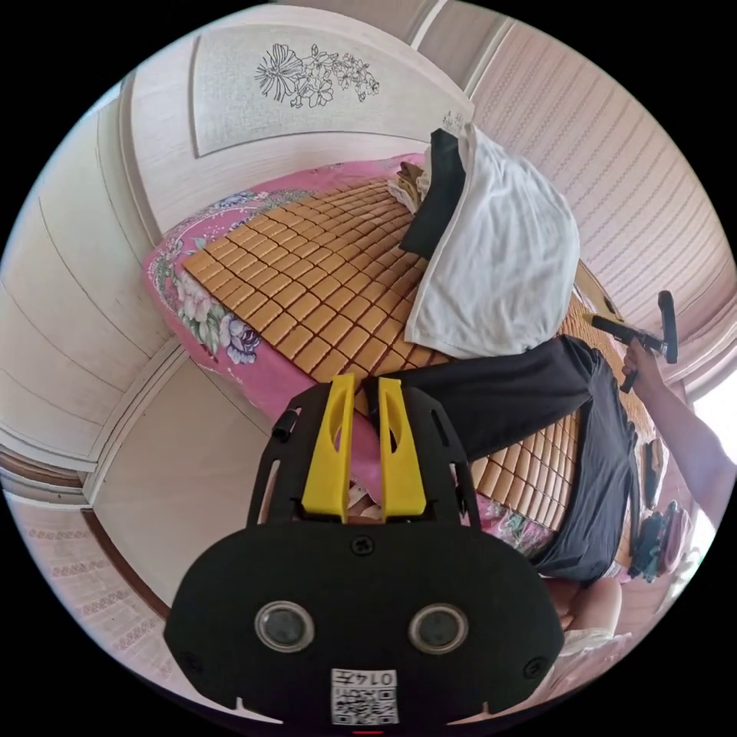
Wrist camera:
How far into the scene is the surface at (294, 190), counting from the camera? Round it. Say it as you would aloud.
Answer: Sixteen inches
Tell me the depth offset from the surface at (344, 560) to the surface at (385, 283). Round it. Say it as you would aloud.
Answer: Eleven inches
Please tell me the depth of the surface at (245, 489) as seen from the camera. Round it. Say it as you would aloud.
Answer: Twenty-five inches
